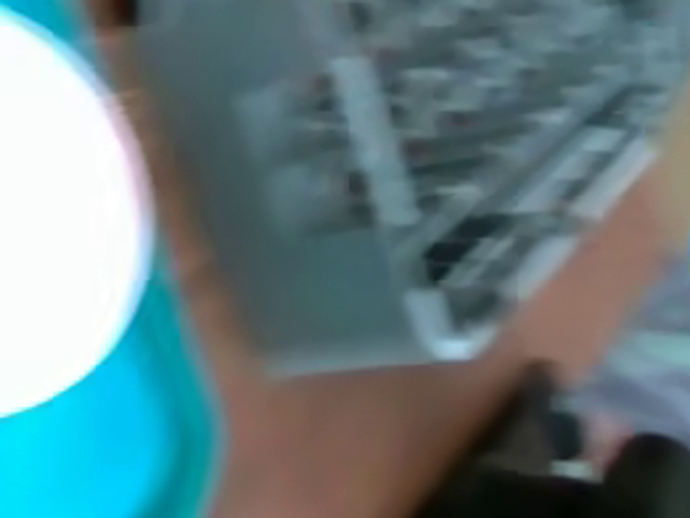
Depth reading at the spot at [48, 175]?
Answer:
30.6 cm.
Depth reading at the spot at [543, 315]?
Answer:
63.6 cm.
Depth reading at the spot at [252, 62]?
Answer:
34.4 cm.
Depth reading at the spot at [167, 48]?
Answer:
36.2 cm.
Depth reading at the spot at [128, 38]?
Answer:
37.1 cm.
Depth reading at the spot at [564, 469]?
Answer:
58.1 cm.
